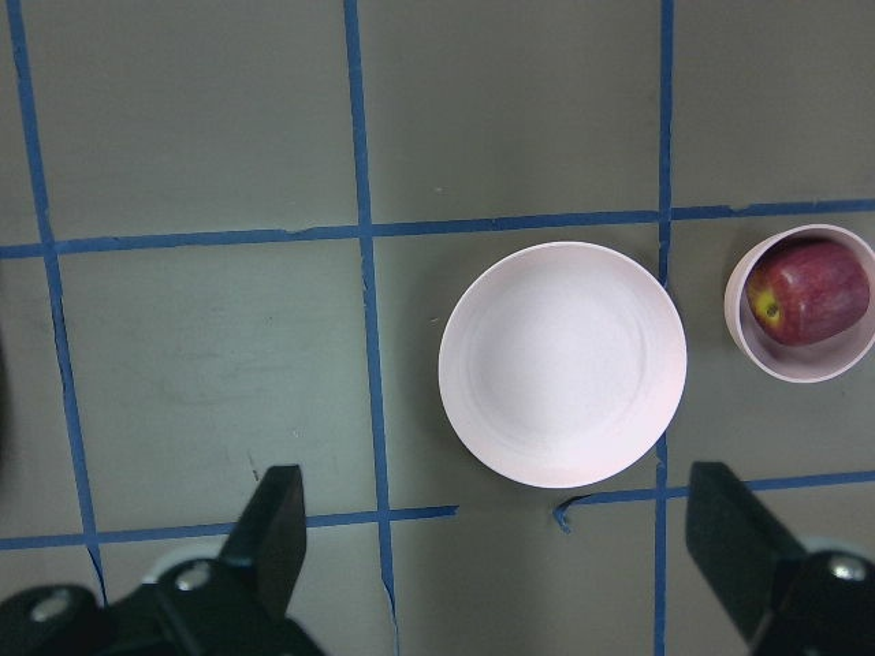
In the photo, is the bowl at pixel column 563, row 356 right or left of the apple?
left
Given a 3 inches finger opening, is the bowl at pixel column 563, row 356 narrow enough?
No.
